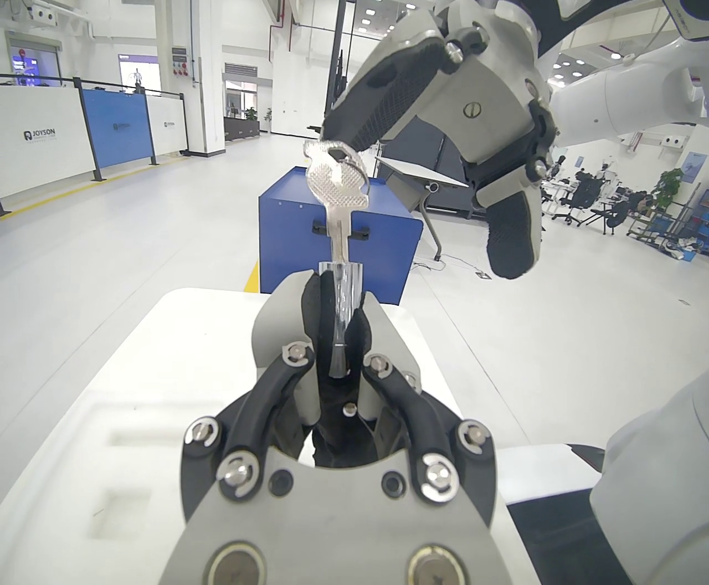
The range offset of the point at (584,176) beyond the silver key located at (335,188) is 184.9 in.
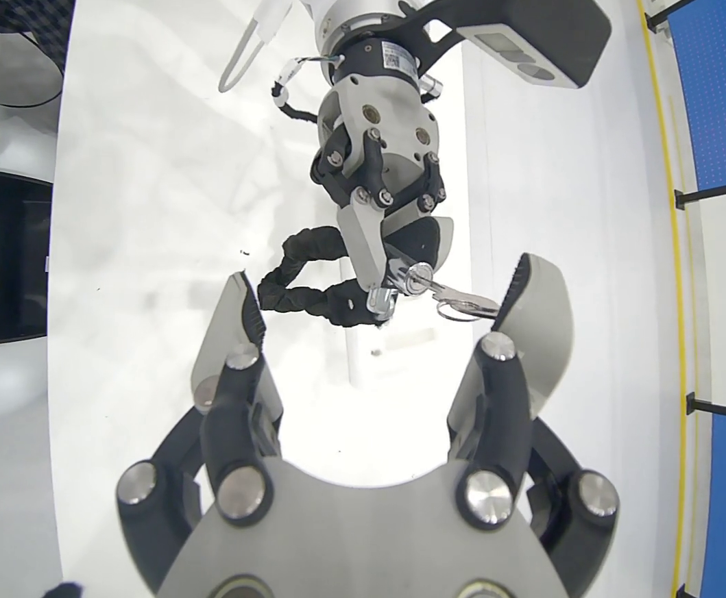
The range offset of the point at (64,512) beyond the point at (406,520) is 12.2 in.
